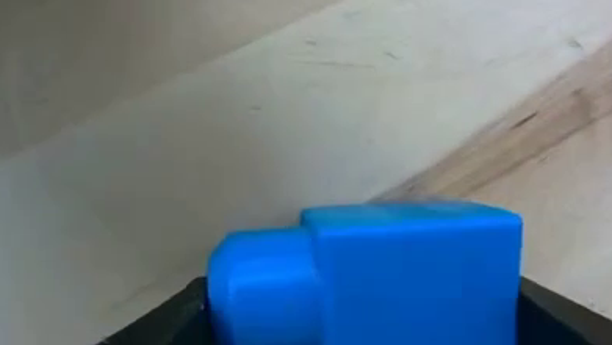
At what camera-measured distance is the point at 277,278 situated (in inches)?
3.55

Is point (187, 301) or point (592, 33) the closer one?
point (187, 301)

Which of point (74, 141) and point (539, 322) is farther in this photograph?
point (74, 141)

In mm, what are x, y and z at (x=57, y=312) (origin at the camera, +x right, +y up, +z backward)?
(-55, -31, -111)

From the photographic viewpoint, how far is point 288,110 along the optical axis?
116 millimetres

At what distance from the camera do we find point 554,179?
5.04 inches

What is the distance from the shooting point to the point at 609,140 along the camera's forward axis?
130mm

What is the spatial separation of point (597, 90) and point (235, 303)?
105 millimetres

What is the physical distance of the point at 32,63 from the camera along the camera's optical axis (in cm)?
10.7

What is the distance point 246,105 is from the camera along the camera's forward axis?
11.5 cm

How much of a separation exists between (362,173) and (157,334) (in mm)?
62

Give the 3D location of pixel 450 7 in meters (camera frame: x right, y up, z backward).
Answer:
(0.034, 0.039, -0.121)

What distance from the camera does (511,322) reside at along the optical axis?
9.1 cm

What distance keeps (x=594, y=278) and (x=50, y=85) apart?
140 mm

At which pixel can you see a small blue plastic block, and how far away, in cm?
[406, 295], 8.8 cm

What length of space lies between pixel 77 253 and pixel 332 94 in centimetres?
6.7

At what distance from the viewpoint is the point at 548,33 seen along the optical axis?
0.411 ft

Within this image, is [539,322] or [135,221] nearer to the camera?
[539,322]
